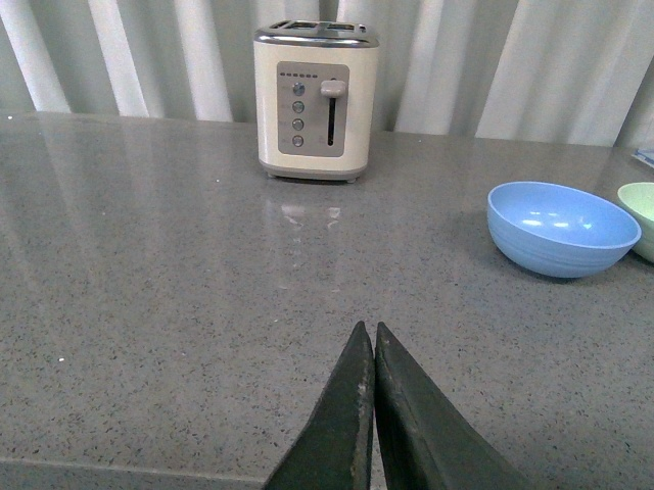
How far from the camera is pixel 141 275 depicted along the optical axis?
367 mm

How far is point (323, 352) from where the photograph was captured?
29.5 centimetres

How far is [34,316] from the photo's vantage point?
316mm

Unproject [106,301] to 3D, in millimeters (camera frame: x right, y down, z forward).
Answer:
(-181, 42, 334)

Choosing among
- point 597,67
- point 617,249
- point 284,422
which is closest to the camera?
point 284,422

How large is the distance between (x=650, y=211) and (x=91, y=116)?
37.15 inches

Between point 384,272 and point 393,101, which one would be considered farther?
point 393,101

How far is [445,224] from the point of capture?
1.540 ft

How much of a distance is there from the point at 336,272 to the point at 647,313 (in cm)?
27.1

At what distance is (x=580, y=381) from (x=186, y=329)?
0.288 meters

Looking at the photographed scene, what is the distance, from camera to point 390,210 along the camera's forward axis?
1.629 feet

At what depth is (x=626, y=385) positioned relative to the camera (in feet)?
0.922

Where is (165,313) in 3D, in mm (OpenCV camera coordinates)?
(-129, 50, 324)

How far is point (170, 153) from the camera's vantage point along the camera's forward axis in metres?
0.648

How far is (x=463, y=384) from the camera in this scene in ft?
0.907

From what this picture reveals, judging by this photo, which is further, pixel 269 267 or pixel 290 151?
pixel 290 151

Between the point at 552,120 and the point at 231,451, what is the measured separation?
80.5cm

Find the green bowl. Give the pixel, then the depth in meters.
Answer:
(639, 216), 0.388 meters
